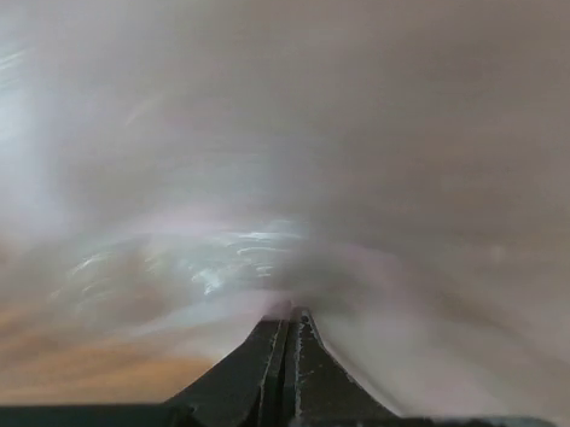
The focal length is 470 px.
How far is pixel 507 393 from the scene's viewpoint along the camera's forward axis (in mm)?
143

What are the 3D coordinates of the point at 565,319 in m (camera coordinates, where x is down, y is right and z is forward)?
(0.030, 0.081, 0.129)

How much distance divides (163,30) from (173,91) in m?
0.015

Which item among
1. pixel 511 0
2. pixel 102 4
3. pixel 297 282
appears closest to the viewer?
pixel 511 0

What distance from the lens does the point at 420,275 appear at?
0.131 meters

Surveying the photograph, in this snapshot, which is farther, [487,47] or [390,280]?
[390,280]

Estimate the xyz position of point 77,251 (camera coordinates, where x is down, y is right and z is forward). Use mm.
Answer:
(12, -65, 153)

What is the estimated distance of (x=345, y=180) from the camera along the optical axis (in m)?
0.123

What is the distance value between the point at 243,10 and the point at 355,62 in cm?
2.8

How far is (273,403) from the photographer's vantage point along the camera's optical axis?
0.081m

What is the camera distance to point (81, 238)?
0.494ft

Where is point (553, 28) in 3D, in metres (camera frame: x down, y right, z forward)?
(-0.037, 0.053, 0.090)

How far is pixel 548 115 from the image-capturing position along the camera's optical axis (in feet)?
0.327

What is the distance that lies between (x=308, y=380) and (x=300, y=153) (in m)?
0.059

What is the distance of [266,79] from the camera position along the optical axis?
115 mm

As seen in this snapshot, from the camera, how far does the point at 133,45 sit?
0.121 meters

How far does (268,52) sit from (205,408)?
0.079 metres

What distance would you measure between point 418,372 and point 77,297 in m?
0.113

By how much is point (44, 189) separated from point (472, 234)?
12.7 cm

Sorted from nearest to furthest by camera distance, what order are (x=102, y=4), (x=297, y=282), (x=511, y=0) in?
(x=511, y=0)
(x=102, y=4)
(x=297, y=282)

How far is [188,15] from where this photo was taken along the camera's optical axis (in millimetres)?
112

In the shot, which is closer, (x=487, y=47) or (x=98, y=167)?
(x=487, y=47)

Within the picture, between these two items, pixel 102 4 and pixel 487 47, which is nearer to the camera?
pixel 487 47
